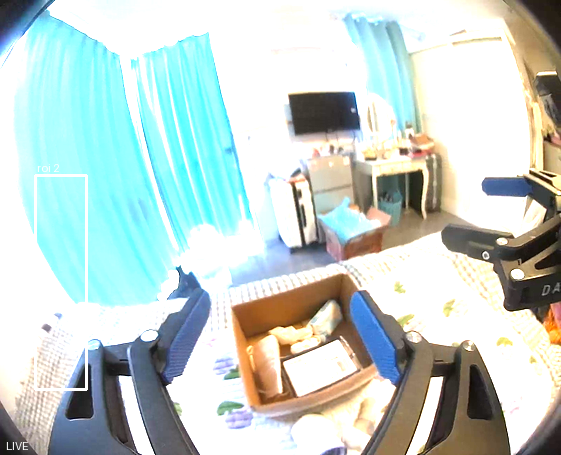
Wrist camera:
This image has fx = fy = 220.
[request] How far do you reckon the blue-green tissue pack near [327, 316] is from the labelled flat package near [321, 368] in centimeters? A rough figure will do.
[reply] 11
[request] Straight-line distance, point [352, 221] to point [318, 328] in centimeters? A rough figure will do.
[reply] 127
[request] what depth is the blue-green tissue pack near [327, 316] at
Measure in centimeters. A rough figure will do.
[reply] 37
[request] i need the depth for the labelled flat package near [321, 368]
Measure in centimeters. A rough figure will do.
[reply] 29
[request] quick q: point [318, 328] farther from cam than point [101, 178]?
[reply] No
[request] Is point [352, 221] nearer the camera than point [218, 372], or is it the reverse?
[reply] point [218, 372]
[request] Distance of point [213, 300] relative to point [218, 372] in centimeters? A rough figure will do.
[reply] 21
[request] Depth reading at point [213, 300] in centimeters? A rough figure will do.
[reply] 52
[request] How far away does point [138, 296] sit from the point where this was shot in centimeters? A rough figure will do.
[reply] 126
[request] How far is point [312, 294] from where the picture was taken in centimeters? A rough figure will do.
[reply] 38
